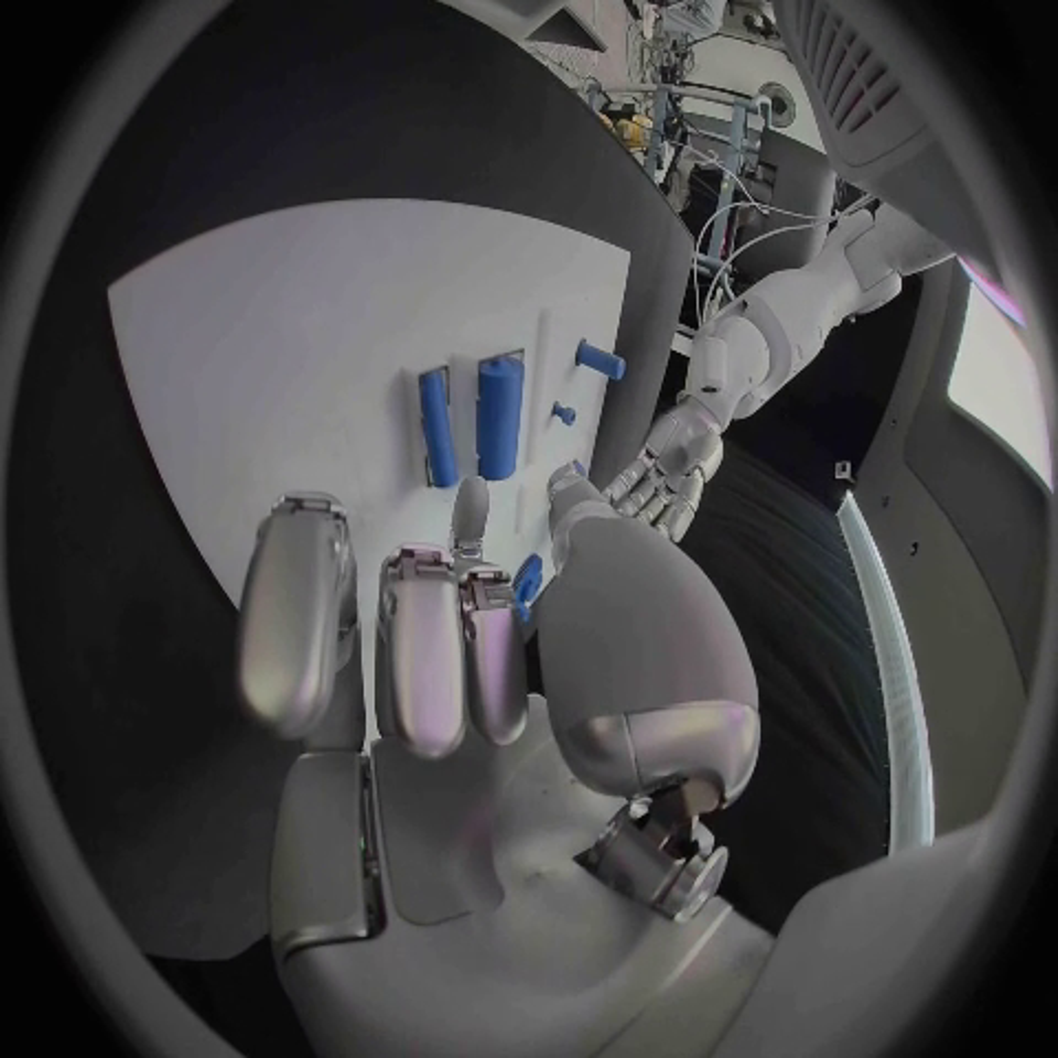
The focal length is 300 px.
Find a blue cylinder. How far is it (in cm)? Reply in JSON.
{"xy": [501, 380], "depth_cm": 15.4}
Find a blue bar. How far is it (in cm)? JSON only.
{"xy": [430, 386], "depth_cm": 13.4}
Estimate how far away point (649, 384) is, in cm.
52.7
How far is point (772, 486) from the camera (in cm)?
178.8
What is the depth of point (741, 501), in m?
1.601
